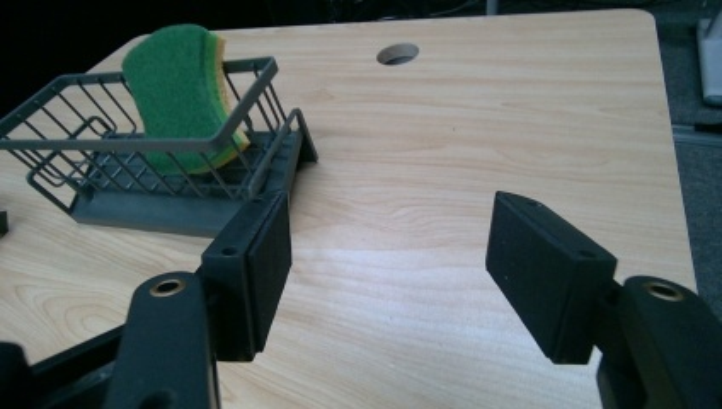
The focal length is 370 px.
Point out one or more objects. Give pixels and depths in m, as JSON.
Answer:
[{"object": "basket", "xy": [94, 183], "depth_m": 0.337}]

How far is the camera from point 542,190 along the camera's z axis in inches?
10.31

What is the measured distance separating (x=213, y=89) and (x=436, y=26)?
1.018 feet

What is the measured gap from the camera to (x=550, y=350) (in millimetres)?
75

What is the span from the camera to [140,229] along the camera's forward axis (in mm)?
327

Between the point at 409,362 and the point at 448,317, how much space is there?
0.04 m

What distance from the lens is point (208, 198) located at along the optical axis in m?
0.30

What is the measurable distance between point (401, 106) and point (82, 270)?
320 mm

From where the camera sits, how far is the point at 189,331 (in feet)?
0.18

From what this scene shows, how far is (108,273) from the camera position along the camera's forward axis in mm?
305

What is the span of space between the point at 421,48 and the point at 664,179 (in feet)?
0.91

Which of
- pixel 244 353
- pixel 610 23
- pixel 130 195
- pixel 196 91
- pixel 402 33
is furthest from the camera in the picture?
pixel 402 33

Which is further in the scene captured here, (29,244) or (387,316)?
(29,244)

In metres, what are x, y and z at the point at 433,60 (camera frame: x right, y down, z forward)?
(0.080, -0.158, 0.406)

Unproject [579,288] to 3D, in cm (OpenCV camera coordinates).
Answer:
(4.1, 1.6, 6.9)

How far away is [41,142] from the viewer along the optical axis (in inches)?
10.41

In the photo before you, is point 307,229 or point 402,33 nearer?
point 307,229

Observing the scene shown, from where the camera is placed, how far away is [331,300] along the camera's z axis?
243 millimetres
